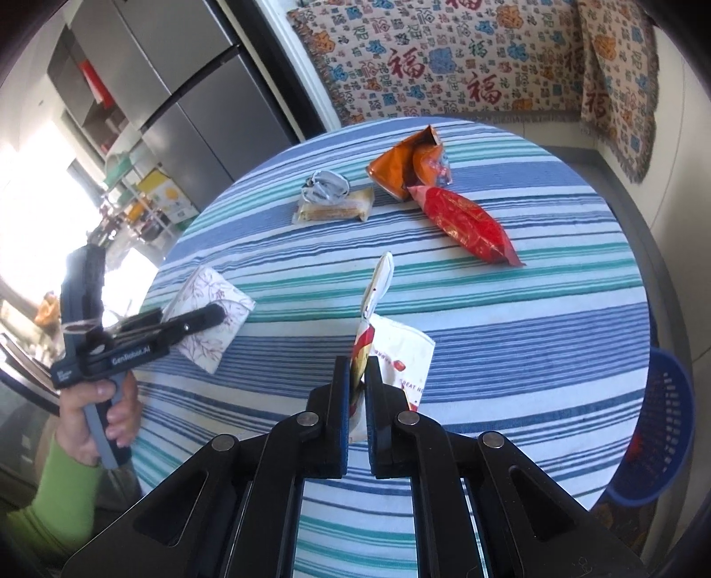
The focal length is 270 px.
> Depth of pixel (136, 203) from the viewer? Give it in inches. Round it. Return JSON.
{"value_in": 62}
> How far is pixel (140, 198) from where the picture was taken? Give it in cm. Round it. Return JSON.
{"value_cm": 153}
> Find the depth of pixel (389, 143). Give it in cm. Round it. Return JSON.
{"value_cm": 37}
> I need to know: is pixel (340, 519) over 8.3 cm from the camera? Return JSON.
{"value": true}
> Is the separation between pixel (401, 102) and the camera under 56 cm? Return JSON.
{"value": false}
